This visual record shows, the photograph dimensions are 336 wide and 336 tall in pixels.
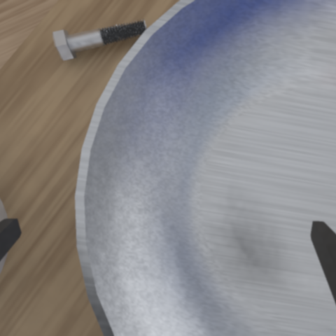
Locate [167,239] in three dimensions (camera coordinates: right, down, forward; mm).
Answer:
(0, 29, 139)

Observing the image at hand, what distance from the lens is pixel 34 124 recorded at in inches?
6.60

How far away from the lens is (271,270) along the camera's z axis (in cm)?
14.2

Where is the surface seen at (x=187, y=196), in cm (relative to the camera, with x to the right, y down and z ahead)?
(0.9, 1.3, 14.7)

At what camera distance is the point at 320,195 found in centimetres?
14.5

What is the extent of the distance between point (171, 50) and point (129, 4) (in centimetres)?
5.7

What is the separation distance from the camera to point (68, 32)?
0.174m

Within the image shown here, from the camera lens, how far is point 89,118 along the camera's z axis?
6.52 inches

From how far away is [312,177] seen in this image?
14.7 cm

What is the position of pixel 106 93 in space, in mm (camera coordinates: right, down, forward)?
(-21, -26, 124)

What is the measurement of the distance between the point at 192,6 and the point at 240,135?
58 mm

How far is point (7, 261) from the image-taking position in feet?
0.519

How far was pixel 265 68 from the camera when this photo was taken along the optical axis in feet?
0.491

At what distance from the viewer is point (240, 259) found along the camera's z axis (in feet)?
0.473
